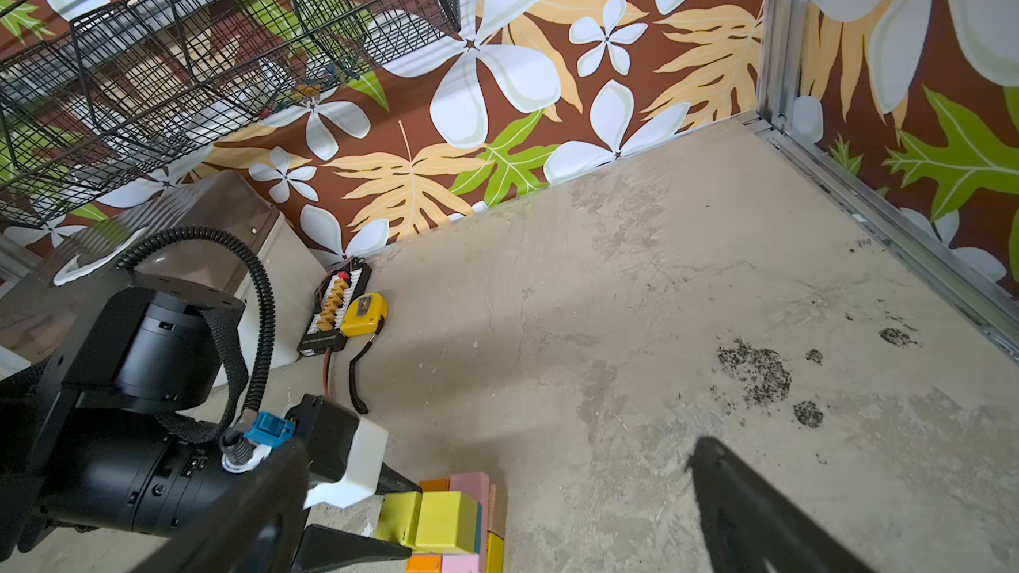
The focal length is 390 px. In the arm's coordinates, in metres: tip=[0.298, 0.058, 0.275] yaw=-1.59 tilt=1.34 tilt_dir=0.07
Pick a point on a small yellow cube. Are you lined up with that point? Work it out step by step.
Small yellow cube: pixel (450, 509)
Going straight down, the gripper lands: below the image
Offset right in the image ≈ -0.100 m
Offset up in the image ≈ 0.048 m
Image right, in the arm's axes = (cos(yaw), sin(yaw)) = (cos(-1.59), sin(-1.59)) = (-0.019, -1.000)
Image up, in the arm's axes = (-sin(yaw), cos(yaw)) = (1.000, -0.019)
Move = offset right × image right + offset up × image up = -0.100 × (-0.019, -1.000) + 0.048 × (1.000, -0.019) = (0.050, 0.099) m
Goal = tip + move = (0.298, 0.058) + (0.050, 0.099) = (0.348, 0.157) m
Length of the move = √(0.050² + 0.099²) = 0.111 m
Lined up (within 0.02 m)? 0.111 ≥ 0.02, so no
